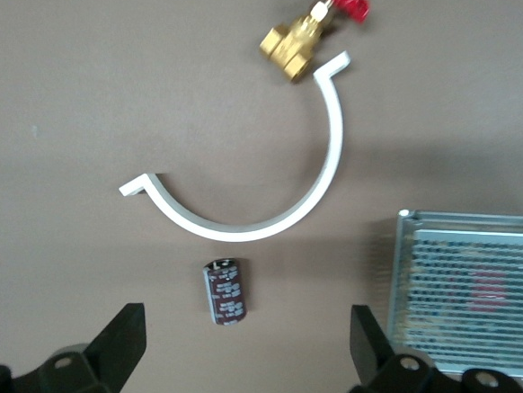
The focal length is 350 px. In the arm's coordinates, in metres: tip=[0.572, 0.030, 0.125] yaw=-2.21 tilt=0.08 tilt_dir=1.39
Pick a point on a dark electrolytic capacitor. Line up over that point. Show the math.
Dark electrolytic capacitor: at (222, 273)
Spot straight below the gripper: (268, 246)
Gap right in the picture ≈ -0.035 m
Gap up in the picture ≈ -0.015 m
Picture right, in the arm's axes = (cos(yaw), sin(yaw)) = (cos(-2.21), sin(-2.21)) = (-0.597, -0.803)
Picture up, in the arm's axes = (-sin(yaw), cos(yaw)) = (0.803, -0.597)
Move = gap right × picture right + gap up × picture up = -0.035 × (-0.597, -0.803) + (-0.015) × (0.803, -0.597) = (0.009, 0.037) m
Goal = tip + move = (0.572, 0.030) + (0.009, 0.037) = (0.581, 0.067) m
Length of the move = √(0.009² + 0.037²) = 0.038 m
Lined up before moving (within 0.02 m)? 0.038 ≥ 0.02, so no
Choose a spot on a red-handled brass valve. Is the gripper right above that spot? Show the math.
Red-handled brass valve: at (288, 44)
Spot straight below the gripper: (268, 246)
Gap right in the picture ≈ 0.018 m
Gap up in the picture ≈ 0.155 m
Picture right, in the arm's axes = (cos(yaw), sin(yaw)) = (cos(-2.21), sin(-2.21)) = (-0.597, -0.803)
Picture up, in the arm's axes = (-sin(yaw), cos(yaw)) = (0.803, -0.597)
Move = gap right × picture right + gap up × picture up = 0.018 × (-0.597, -0.803) + 0.155 × (0.803, -0.597) = (0.114, -0.107) m
Goal = tip + move = (0.572, 0.030) + (0.114, -0.107) = (0.686, -0.077) m
Length of the move = √(0.114² + (-0.107)²) = 0.156 m
Lined up (within 0.02 m)? 0.156 ≥ 0.02, so no
